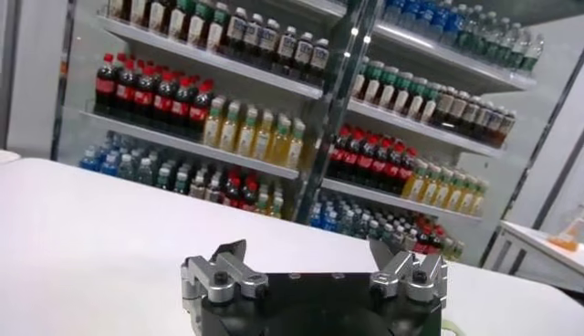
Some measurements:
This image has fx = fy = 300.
Tell me the distance between the point at 395,229 and the point at 512,126. Use m. -> Approx. 0.75 meters
Along the viewing direction, how far away is the point at 395,229? Use m. -> Approx. 1.48 meters
please estimate depth for the point at 125,264
Use m. -> Approx. 0.35 meters
what is distance of the point at 347,165 to the camera
Use m. -> Approx. 1.37 meters
Using depth, how far is the point at 347,165 from the point at 118,299? Use m. -> Approx. 1.16 meters
